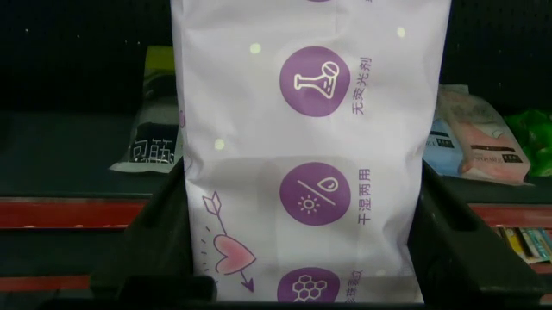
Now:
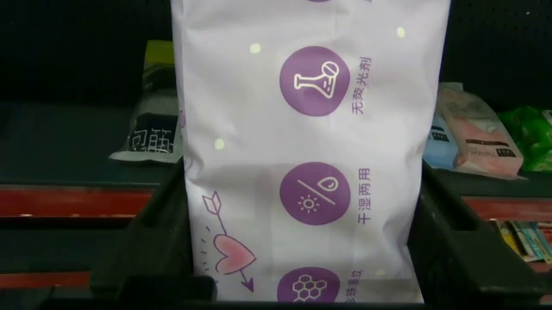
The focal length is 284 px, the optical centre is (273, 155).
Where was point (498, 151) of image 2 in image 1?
[505, 156]
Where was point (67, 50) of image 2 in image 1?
[68, 57]
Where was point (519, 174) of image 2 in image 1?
[526, 180]
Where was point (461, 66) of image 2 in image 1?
[467, 68]
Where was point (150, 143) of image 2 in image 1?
[151, 154]
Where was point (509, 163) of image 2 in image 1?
[515, 169]
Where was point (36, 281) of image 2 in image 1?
[42, 284]
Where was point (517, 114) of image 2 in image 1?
[523, 118]
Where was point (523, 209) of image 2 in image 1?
[530, 215]
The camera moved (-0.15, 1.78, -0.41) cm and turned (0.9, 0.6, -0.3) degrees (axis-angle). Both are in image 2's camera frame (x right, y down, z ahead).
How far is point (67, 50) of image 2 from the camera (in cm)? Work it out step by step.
In image 1: (68, 57)
Lens distortion: small
Corrected for the turn = (68, 57) rotated by (-0.9, -0.6, 0.3) degrees = (65, 60)
Disparity in y = 60 - 50 = 10 px
Pixels from centre = 60 - 155 = -95 px
Depth = (focal length · move down - pixels from centre · move ahead) / disparity = (284 · 1.78 - (-95) · (-0.41)) / 10 = (505.52 - 38.95) / 10 = 466.57 / 10 = 46.7 cm
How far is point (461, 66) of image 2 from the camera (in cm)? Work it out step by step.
In image 1: (467, 68)
Lens distortion: small
Corrected for the turn = (467, 68) rotated by (-0.9, -0.6, 0.3) degrees = (462, 74)
Disparity in y = 74 - 66 = 8 px, too small to triangulate
Estimated depth ≈ 58.9 cm
